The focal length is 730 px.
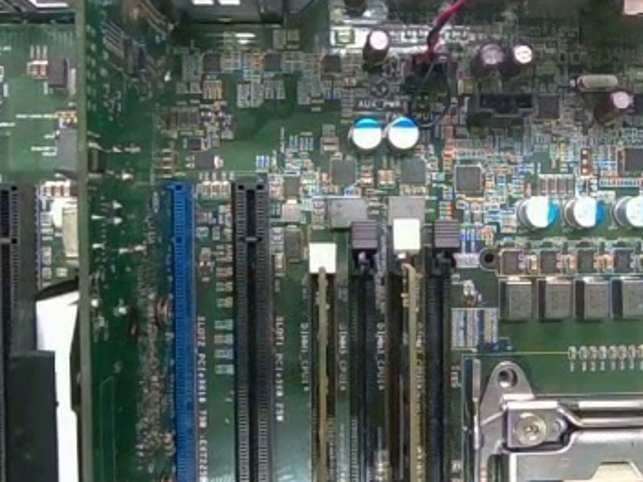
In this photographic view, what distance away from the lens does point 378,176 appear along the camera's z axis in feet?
0.635

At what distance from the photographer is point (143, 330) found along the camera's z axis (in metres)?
0.156

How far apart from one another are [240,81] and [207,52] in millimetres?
12

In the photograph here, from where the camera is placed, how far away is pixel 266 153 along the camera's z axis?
19.4cm

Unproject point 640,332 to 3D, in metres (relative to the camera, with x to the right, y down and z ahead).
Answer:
(0.087, 0.025, 0.194)

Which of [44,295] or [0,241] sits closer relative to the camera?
[44,295]

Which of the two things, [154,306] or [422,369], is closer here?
[154,306]

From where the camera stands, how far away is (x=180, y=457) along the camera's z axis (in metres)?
0.188

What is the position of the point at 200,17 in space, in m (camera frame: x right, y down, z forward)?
(-0.031, -0.058, 0.188)

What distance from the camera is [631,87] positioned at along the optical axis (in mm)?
193

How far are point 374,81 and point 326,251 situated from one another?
0.051 metres

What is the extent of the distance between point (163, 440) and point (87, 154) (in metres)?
0.078

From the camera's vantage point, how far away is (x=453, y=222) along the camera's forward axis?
17.7 centimetres

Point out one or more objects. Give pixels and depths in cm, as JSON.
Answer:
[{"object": "silver-framed processor socket", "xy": [618, 457], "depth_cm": 18.8}]

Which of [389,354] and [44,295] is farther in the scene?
[389,354]

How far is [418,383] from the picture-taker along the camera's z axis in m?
0.192

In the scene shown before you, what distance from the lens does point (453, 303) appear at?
0.194 m

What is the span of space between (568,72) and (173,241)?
11.4 centimetres
